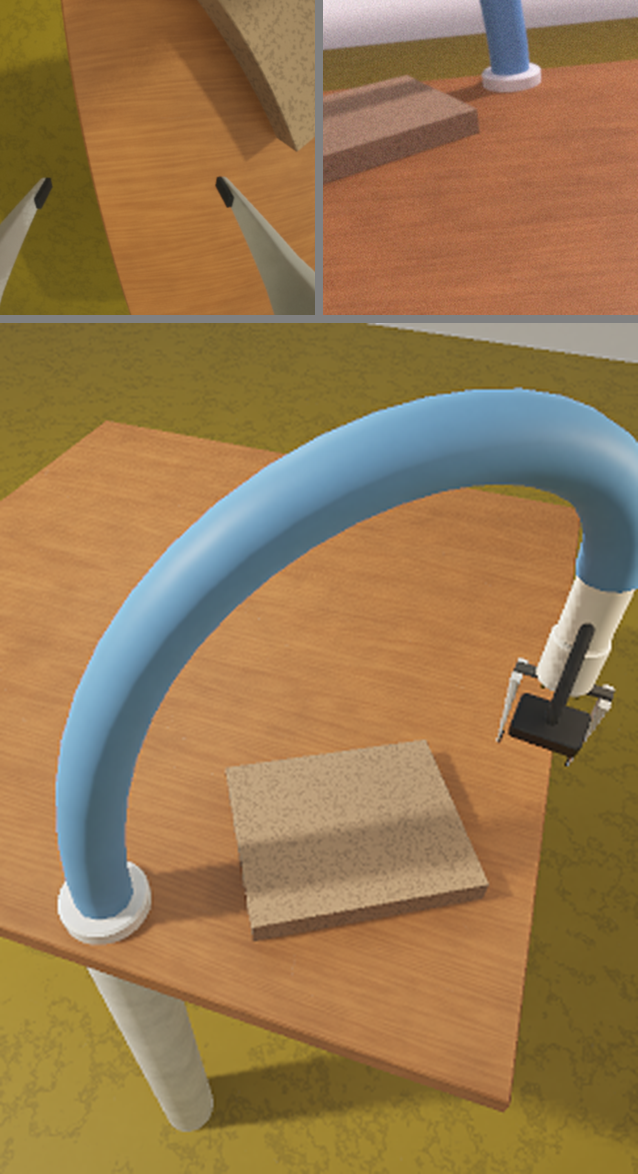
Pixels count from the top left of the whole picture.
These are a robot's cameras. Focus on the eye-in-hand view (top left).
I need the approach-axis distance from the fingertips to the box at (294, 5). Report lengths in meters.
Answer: about 0.05 meters
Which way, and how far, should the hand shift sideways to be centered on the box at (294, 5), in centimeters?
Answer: right by 10 centimeters
